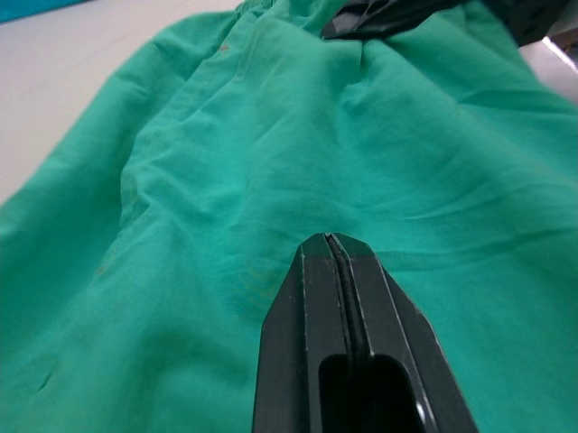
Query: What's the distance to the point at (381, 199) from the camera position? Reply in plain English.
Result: The camera sees the point at (381, 199) at a depth of 113 mm.
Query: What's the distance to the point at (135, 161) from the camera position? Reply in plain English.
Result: The camera sees the point at (135, 161) at a depth of 147 mm.
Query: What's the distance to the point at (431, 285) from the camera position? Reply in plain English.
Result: The camera sees the point at (431, 285) at a depth of 92 mm.
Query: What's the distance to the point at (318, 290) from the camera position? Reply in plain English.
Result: The camera sees the point at (318, 290) at a depth of 67 mm.
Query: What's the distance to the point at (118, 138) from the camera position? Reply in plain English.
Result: The camera sees the point at (118, 138) at a depth of 157 mm.
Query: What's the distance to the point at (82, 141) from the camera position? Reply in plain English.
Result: The camera sees the point at (82, 141) at a depth of 148 mm.
